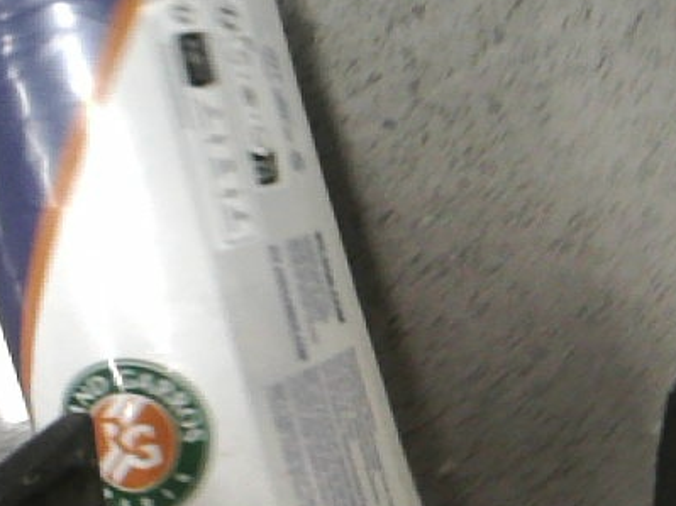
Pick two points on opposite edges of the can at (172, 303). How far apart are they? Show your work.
Real size ≈ 6.0 cm
Endpoints: (10, 351), (343, 254)
Size in the image = √((343 − 10)² + (351 − 254)²) = 347 px
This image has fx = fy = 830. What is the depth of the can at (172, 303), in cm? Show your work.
Distance from the camera = focal length × real size / size in the image = 830 × 6.0 / 347 = 14.4 cm
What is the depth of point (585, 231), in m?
0.232
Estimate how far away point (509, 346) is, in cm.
22.7
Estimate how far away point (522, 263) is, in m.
0.228
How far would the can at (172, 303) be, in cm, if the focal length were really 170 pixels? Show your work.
Distance from the camera = focal length × real size / size in the image = 170 × 6.0 / 347 = 2.9 cm
